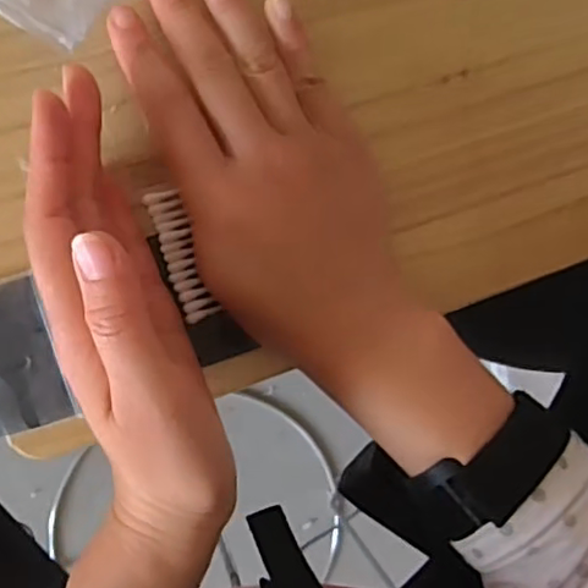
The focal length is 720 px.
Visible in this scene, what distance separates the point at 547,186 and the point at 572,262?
0.125ft

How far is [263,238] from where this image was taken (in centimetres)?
27.1

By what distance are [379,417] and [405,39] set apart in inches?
6.36

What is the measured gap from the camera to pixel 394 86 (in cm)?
31.9

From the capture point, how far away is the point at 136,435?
0.224 m

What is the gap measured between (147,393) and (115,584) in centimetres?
7.9

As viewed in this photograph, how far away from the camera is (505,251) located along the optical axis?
346 millimetres

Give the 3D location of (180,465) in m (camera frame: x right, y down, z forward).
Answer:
(-0.038, 0.056, 0.232)

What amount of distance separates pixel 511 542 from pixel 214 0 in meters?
0.226

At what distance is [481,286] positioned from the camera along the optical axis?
343 mm

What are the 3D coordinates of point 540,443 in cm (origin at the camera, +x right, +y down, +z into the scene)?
(9.1, 5.6, 27.9)

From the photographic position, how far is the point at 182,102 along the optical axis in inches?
10.36

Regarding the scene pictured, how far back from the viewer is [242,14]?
10.63 inches

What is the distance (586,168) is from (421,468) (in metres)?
0.165

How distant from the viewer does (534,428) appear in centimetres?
28.4

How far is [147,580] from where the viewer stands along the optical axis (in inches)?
9.73

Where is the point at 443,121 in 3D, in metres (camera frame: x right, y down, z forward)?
(0.064, -0.075, 0.329)

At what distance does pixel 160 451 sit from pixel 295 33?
0.162 metres
